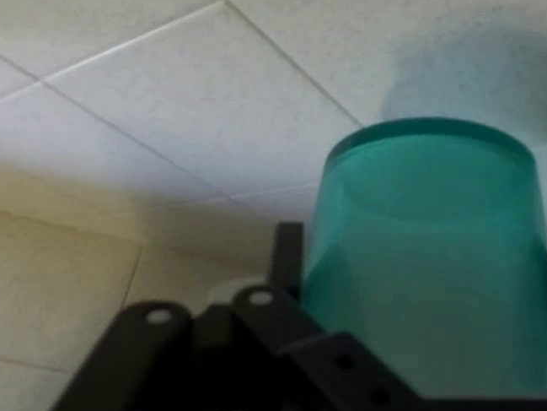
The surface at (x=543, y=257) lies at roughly 0.149 m from the camera.
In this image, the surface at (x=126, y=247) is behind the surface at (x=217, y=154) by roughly 0.159 m.
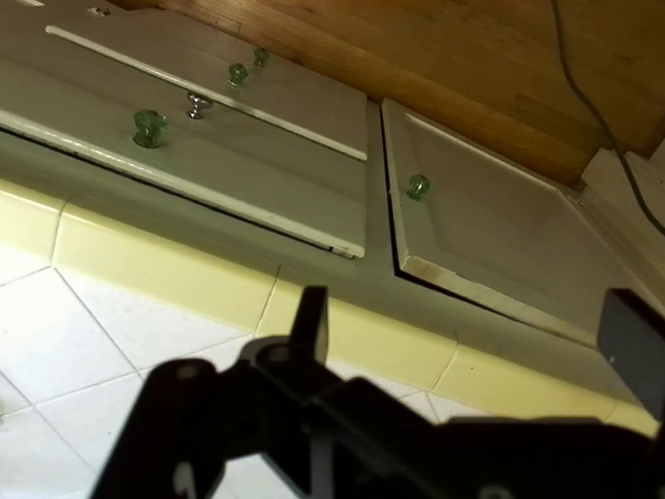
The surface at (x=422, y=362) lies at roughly 0.423 m from the camera.
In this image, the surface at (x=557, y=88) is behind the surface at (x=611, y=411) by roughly 0.720 m.
